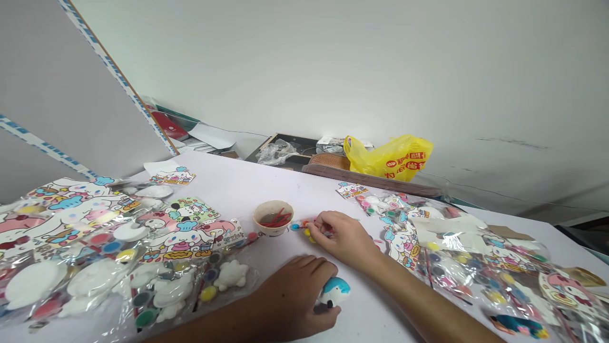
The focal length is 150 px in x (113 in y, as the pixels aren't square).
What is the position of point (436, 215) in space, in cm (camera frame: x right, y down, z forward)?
(34.9, 15.4, 38.3)

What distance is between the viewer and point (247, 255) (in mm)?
262

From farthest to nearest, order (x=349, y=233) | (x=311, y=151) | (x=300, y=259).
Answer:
(x=311, y=151)
(x=300, y=259)
(x=349, y=233)

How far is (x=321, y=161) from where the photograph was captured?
0.710m

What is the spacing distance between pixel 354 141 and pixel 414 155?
228 millimetres

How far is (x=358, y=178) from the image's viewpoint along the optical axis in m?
0.471

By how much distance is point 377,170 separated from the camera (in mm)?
577

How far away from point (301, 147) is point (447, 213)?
0.755 m

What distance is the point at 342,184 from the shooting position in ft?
1.587

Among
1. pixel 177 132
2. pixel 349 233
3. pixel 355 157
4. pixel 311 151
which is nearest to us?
pixel 349 233

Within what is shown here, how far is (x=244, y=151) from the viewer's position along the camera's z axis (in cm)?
122.8

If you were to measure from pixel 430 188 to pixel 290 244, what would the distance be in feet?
1.451

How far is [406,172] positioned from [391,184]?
0.253 meters

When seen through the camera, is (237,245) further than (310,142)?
No

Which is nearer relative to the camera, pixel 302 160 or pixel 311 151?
pixel 302 160

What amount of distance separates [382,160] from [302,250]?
48.7 cm

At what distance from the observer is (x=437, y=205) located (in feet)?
1.427

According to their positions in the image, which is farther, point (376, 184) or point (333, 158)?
point (333, 158)

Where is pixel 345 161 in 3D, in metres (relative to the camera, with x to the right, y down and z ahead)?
(0.212, -0.050, 0.702)

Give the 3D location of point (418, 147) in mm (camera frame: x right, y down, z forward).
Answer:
(433, -107, 545)

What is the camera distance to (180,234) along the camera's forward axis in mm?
252

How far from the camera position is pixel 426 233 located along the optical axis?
0.331m

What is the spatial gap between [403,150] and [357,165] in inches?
6.93
